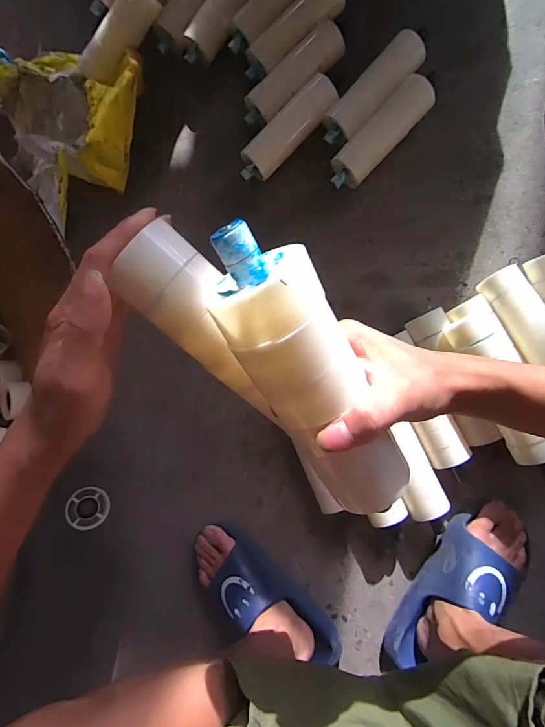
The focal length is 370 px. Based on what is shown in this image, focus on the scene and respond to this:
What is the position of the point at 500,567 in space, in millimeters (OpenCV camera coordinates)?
(325, 292, 529)

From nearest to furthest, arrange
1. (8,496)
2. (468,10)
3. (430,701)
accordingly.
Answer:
(8,496) → (430,701) → (468,10)

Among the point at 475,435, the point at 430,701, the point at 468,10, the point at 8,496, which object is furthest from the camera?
the point at 468,10

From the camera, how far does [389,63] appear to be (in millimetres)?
590

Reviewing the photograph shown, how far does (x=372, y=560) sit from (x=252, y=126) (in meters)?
0.771

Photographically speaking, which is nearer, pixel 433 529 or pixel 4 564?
pixel 4 564

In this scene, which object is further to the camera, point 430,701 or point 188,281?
point 430,701

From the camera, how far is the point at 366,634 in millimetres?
611

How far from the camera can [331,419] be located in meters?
0.205

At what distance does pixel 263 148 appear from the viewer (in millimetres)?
626

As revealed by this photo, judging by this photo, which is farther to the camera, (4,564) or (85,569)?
(85,569)

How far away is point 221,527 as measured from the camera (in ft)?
2.068

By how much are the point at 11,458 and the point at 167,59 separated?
760 mm

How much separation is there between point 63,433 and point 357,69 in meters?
0.707

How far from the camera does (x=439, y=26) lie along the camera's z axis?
2.045 ft

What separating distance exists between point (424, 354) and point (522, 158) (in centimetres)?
57.2

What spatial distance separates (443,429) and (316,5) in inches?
28.55

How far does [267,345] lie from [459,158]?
62.8 cm

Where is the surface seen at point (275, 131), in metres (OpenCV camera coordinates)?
(0.005, -0.388, 0.620)

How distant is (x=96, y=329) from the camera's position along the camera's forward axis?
217mm

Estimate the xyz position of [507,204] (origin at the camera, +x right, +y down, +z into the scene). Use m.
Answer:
(0.383, -0.259, 0.603)

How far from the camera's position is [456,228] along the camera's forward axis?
615 mm

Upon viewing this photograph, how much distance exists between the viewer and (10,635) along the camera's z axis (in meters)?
0.689
